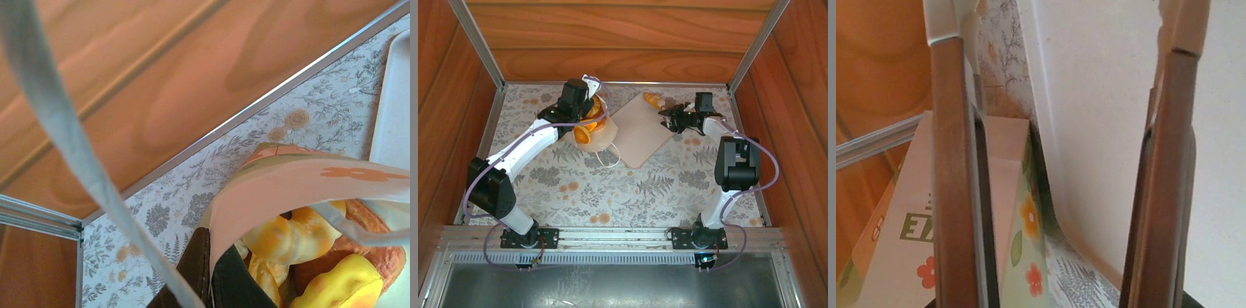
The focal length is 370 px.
[request] Is the tool tip left of the bag at (890, 273)? Reply YES or NO.
[reply] NO
[request] Forward distance along the gripper's pointing direction, fingertips to the bag at (890, 273) in m?
[reply] ~0.15 metres
